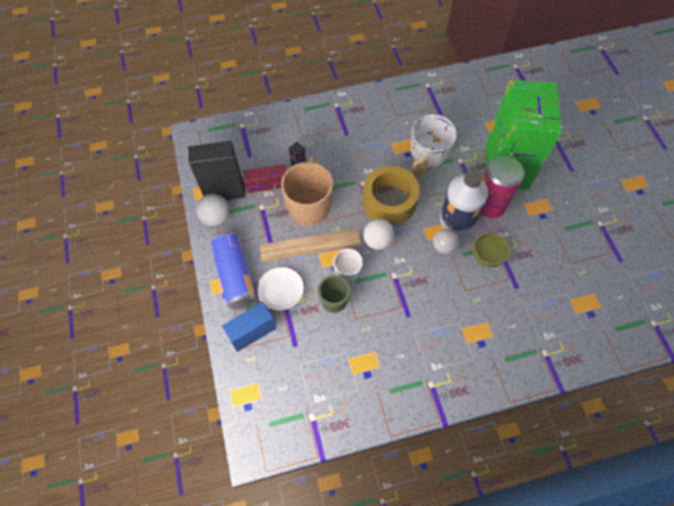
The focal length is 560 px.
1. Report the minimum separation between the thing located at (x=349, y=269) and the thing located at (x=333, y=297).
around 1.2 cm
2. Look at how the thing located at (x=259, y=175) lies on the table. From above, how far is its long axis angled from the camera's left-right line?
around 10 degrees
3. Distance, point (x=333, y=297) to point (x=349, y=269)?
around 6.1 cm
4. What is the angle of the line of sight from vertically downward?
around 26 degrees
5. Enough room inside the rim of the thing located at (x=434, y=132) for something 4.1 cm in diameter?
yes
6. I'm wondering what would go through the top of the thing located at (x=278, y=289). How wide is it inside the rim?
around 8.0 cm
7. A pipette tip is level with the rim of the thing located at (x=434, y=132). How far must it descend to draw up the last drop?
around 5.7 cm
